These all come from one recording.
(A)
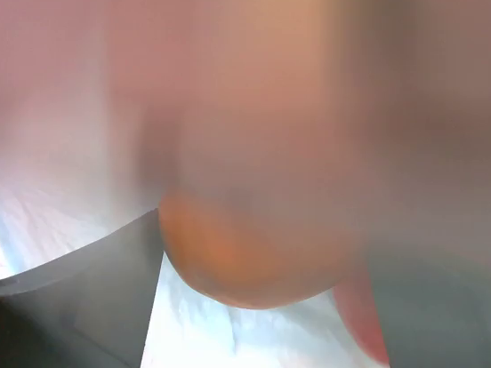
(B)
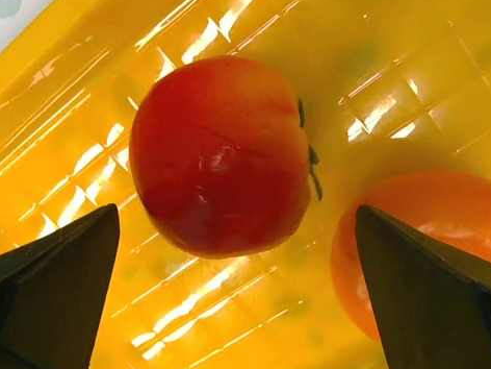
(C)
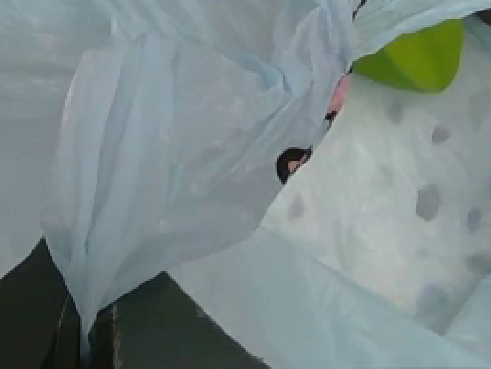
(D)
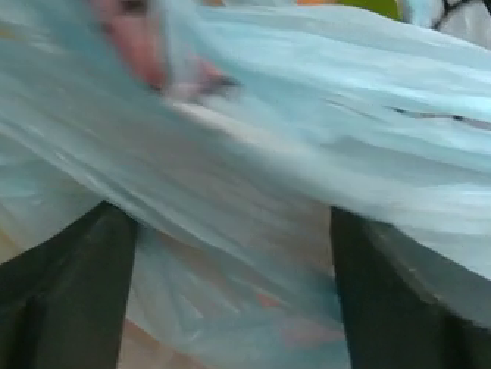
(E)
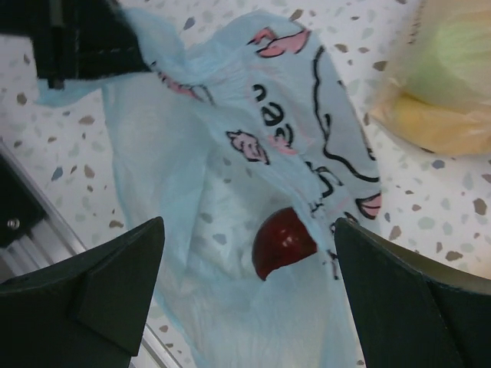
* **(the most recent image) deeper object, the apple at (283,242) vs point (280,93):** The apple at (283,242).
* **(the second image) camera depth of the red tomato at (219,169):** 12.9 centimeters.
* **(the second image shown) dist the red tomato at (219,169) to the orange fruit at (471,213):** 9.6 centimeters.
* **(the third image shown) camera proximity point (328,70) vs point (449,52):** Point (328,70).
